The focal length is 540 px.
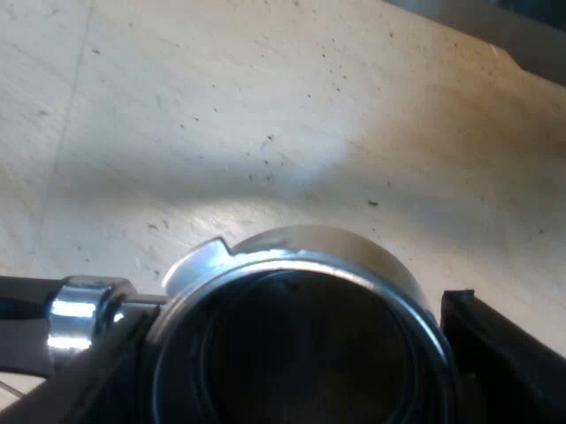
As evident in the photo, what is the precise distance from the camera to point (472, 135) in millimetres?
219

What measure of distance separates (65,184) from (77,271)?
43 millimetres

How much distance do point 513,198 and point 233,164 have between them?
0.119 m

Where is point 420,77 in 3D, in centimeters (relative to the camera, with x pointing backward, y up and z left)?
(-21.8, 5.8, -5.2)

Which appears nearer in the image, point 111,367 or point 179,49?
point 111,367

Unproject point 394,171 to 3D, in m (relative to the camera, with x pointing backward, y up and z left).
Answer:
(-0.228, 0.021, -0.044)

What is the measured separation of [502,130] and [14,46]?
21.9cm

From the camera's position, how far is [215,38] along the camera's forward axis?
0.760 ft

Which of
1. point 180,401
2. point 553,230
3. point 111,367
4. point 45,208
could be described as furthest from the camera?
point 45,208

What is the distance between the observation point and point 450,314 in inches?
4.16

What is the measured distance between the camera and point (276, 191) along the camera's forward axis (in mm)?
240

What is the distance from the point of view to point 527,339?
8.7 centimetres

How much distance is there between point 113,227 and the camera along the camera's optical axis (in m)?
0.259

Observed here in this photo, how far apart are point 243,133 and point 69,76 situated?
85mm

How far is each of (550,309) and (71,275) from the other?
8.68 inches

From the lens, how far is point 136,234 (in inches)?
10.13

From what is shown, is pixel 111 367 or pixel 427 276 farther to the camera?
pixel 427 276

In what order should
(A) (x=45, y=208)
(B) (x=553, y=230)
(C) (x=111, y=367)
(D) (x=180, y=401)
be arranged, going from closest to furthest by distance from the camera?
(C) (x=111, y=367) < (D) (x=180, y=401) < (B) (x=553, y=230) < (A) (x=45, y=208)

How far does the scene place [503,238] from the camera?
225mm

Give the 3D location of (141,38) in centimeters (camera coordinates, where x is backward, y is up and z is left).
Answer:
(-23.8, 8.0, 6.5)

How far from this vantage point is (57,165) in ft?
0.848

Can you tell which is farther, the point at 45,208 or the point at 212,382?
the point at 45,208

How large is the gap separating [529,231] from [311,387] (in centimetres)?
13.6
